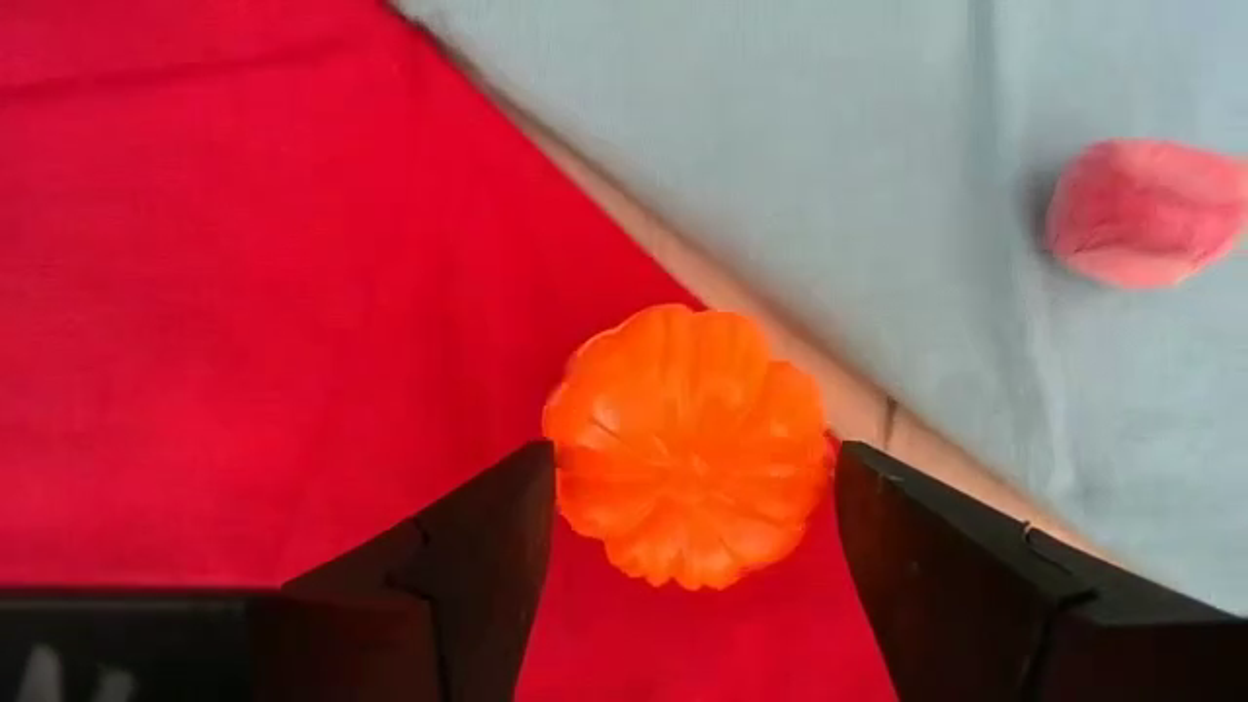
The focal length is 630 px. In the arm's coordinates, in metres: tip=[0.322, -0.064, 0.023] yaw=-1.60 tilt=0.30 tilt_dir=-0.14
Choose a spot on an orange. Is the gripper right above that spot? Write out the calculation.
Orange: pixel (687, 447)
Going straight down, the gripper lands at: (688, 467)
Error right in the image ≈ 0.000 m
Error up in the image ≈ 0.005 m
Image right, in the arm's axes = (cos(yaw), sin(yaw)) = (cos(-1.60), sin(-1.60)) = (-0.029, -1.000)
Image up, in the arm's axes = (-sin(yaw), cos(yaw)) = (1.000, -0.029)
Move = error right × image right + error up × image up = 0.000 × (-0.029, -1.000) + 0.005 × (1.000, -0.029) = (0.005, 0.000) m
Goal = tip + move = (0.322, -0.064) + (0.005, 0.000) = (0.327, -0.064) m
Length of the move = √(0.005² + 0.000²) = 0.005 m
Lined up (within 0.02 m)? 0.005 < 0.02, so yes
